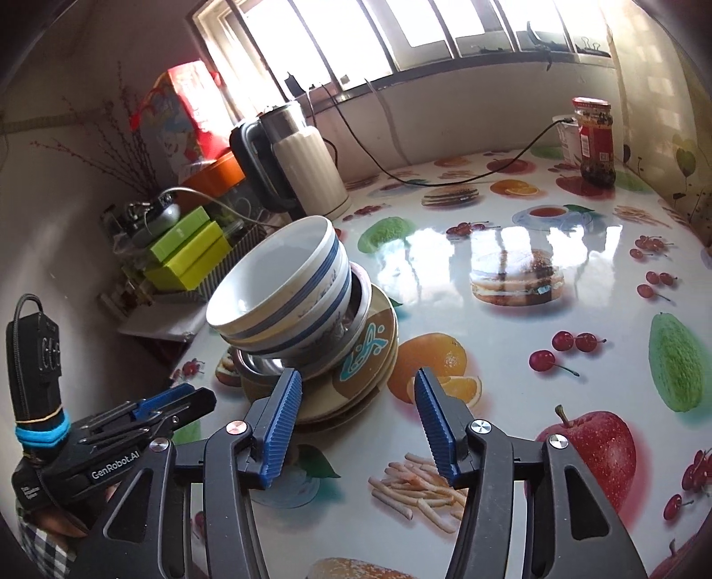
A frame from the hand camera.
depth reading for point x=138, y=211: 468 mm
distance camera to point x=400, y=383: 203 mm
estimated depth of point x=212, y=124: 514 mm
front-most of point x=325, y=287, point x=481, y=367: point x=325, y=287
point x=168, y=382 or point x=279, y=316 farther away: point x=168, y=382
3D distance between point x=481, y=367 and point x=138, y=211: 717 mm
